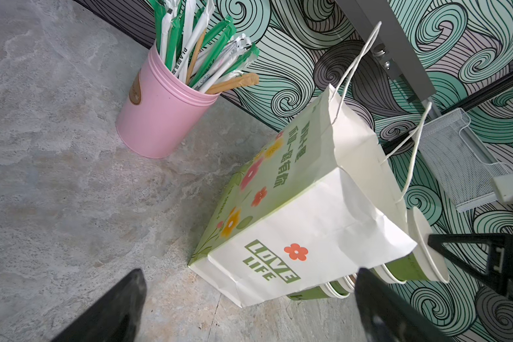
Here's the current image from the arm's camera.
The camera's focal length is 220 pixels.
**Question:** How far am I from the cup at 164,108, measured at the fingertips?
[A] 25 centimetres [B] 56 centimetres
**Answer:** A

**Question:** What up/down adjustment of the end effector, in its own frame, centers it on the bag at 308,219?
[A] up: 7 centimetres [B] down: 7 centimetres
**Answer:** B

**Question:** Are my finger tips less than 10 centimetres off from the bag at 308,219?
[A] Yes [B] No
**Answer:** B

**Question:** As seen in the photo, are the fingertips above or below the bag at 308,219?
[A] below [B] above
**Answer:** A

